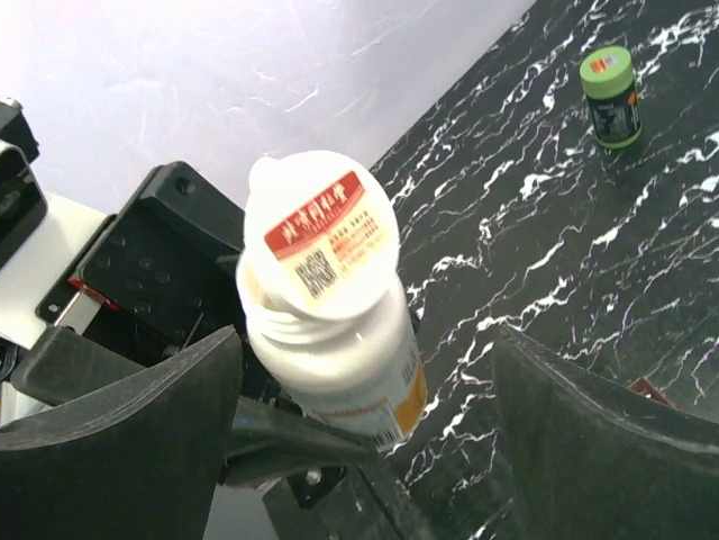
dist the surface at (376, 65) to the surface at (238, 224)? Use cm. Just the number.
62.3
What's the range from the camera to the surface at (622, 114)? Use cm. Just the number.
52.5
distance the surface at (712, 302) and the surface at (371, 309)
Use cm. Just the number.
44.7
Between the surface at (238, 224) and the surface at (337, 230), what's closest to the camera?
surface at (337, 230)
Give me the direct distance from the surface at (622, 114) to the surface at (263, 389). Use cm. Just the number.
49.9
distance camera the surface at (712, 302)
Use cm. Just the number.
43.6
What distance is the surface at (376, 65) from the camera at? Use cm. Just the number.
75.2
How far away does the surface at (263, 389) sit from the point where this was shot? Use cm. Just the number.
23.7
